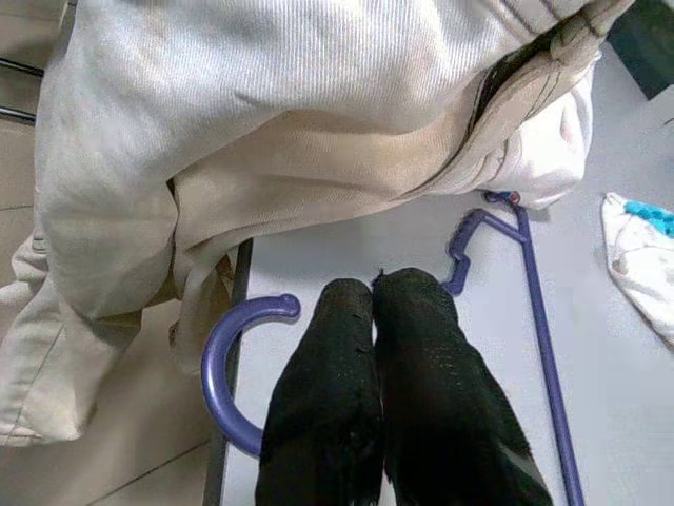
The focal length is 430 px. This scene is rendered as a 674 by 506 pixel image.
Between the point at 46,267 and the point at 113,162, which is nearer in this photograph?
the point at 113,162

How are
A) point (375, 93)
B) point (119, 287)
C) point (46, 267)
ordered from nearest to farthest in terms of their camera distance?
1. point (375, 93)
2. point (119, 287)
3. point (46, 267)

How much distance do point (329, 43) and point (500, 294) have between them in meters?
0.184

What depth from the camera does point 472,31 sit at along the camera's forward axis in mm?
101

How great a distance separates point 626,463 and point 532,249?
12.5 centimetres

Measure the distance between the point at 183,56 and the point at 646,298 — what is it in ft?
1.142

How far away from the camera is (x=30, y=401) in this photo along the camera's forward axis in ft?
0.956

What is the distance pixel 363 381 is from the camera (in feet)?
0.208

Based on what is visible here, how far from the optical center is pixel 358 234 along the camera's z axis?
0.201 meters

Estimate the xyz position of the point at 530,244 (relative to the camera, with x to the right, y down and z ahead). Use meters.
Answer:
(0.129, -0.005, 0.273)

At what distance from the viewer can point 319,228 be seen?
0.630ft

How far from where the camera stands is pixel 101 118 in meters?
0.125

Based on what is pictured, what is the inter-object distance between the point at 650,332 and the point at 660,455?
3.78 inches

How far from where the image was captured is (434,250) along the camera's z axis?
22.3 cm

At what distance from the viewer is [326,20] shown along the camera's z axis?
0.091 metres

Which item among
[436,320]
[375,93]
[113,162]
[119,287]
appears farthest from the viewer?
[119,287]

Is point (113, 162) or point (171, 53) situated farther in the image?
point (113, 162)

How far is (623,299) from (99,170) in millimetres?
336

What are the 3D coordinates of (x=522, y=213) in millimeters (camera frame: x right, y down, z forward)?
(130, -26, 284)

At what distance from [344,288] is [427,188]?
95 mm

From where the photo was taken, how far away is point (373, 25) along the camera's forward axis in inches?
3.66

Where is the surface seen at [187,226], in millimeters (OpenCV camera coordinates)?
(-57, -10, 170)

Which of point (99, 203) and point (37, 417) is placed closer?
point (99, 203)
